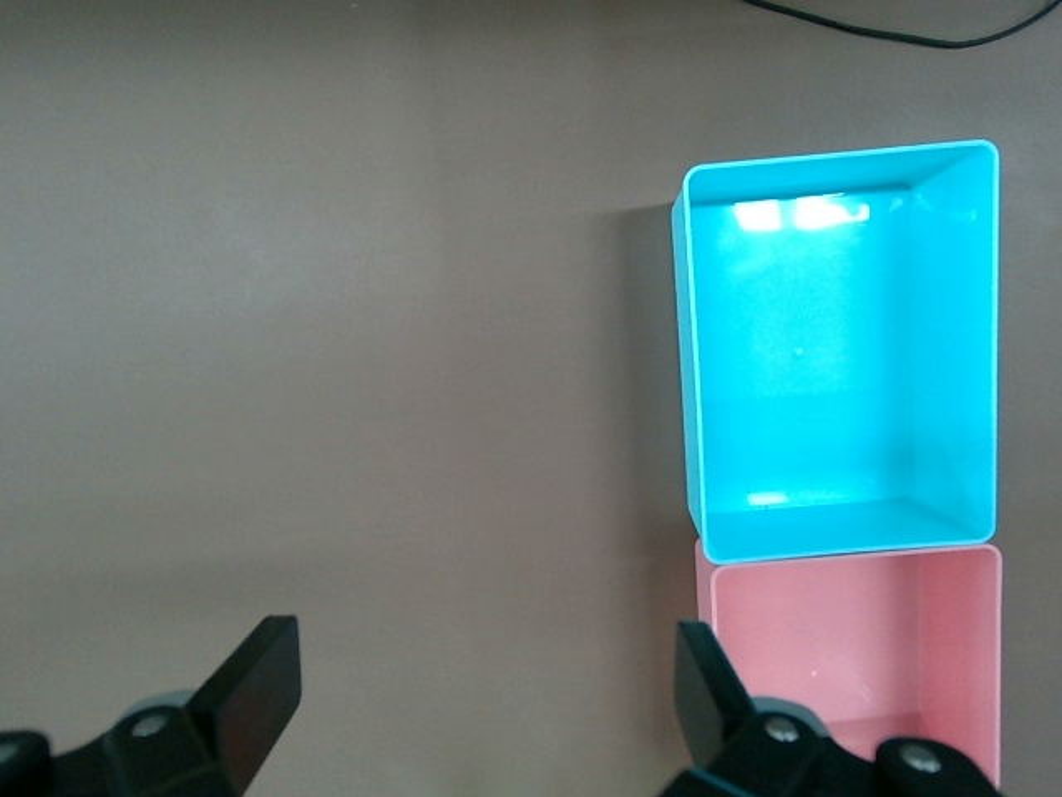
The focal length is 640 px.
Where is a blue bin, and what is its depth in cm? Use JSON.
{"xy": [835, 274], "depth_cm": 59.5}
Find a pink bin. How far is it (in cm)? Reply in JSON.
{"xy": [880, 640], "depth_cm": 63.1}
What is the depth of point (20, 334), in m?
0.614
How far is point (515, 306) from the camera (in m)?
0.602
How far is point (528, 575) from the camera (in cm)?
63.3
